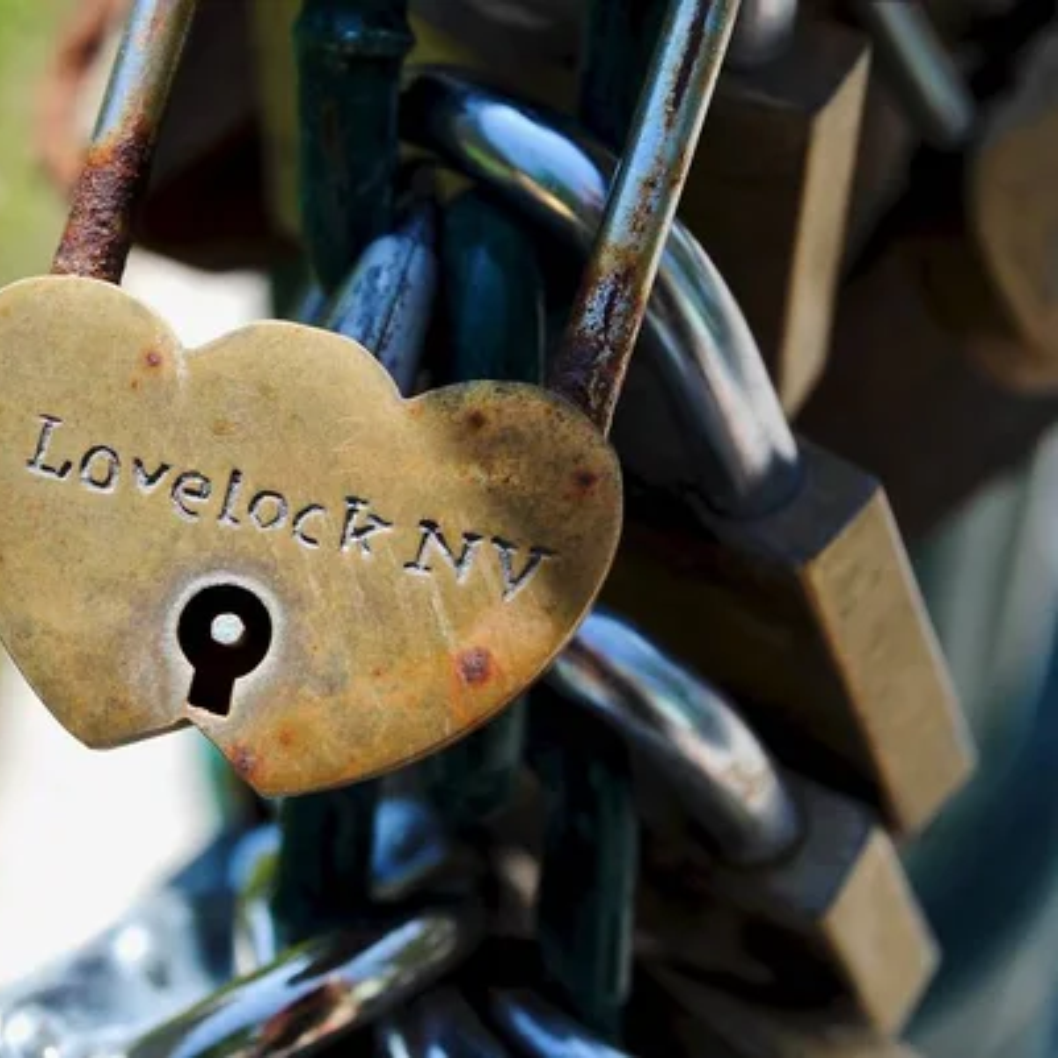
From where the picture was taken, the keyhole is about 8 inches away.
The segment joining the padlock shackle @ (679, 296) and the brass padlock @ (758, 515) has a length of 1 inch.
The distance from the camera to the padlock shackle @ (679, 296) is 9 inches.
The point at (470, 291) appears at a camera distance of 9 inches.
Relative to the camera, the brass padlock @ (758, 515) sits at a depth of 10 inches.
From the viewpoint of this photo, the heart-shaped padlock @ (265, 531) is 8 inches away.
The z-distance from the camera to the point at (916, 249) is 12 inches.
The point at (1003, 151) appears at a camera distance of 11 inches.
